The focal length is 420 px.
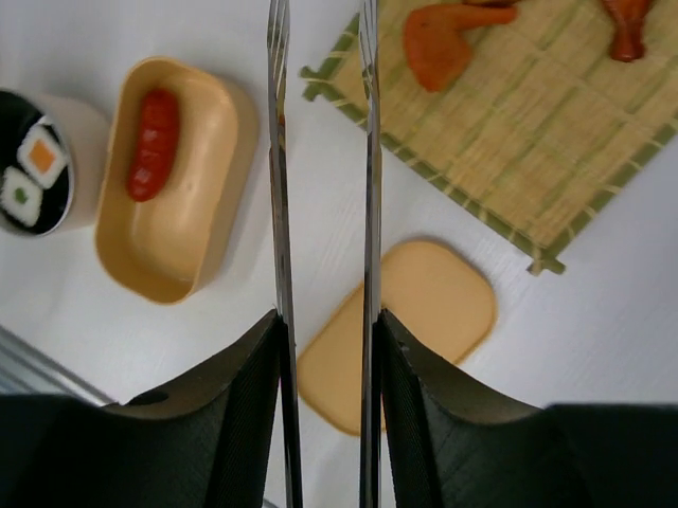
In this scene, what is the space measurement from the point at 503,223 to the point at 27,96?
14.02 inches

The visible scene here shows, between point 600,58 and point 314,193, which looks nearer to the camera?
point 600,58

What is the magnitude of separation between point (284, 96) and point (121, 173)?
0.484 feet

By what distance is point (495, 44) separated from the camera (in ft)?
0.885

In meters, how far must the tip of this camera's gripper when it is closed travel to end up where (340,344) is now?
0.211

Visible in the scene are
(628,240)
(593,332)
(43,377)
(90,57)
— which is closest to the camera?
(628,240)

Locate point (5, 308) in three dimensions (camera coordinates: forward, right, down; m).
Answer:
(0.452, -0.367, 0.056)

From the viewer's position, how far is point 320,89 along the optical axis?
0.929 ft

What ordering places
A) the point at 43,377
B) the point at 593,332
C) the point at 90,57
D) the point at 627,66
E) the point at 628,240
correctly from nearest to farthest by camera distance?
1. the point at 627,66
2. the point at 628,240
3. the point at 593,332
4. the point at 90,57
5. the point at 43,377

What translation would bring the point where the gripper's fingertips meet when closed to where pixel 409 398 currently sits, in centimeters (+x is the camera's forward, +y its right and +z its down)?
(-6.9, 1.7, 0.7)

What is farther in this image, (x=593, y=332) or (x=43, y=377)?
(x=43, y=377)

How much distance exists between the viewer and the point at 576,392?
31.8cm

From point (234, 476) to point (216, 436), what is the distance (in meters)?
0.017

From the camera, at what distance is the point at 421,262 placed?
0.318 metres

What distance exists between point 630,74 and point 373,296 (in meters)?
0.224

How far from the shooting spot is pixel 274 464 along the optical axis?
0.412 metres

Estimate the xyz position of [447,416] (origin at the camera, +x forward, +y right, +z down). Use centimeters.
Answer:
(5.7, 1.5, 2.2)

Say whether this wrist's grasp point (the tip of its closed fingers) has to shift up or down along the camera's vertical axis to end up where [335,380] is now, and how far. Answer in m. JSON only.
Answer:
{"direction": "down", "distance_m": 0.087}

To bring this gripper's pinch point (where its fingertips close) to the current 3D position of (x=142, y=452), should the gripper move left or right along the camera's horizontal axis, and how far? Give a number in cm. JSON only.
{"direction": "left", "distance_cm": 1.8}

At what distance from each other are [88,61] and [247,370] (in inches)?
14.84

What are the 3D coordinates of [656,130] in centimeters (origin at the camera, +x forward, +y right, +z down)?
(25.7, 19.9, -7.9)

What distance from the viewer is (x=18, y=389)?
1.566 feet

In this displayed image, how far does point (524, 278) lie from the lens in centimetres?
30.6

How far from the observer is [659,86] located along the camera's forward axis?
252 mm

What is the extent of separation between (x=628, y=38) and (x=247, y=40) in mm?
251

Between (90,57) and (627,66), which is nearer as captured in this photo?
(627,66)

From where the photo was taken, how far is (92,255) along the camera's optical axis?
1.320 ft
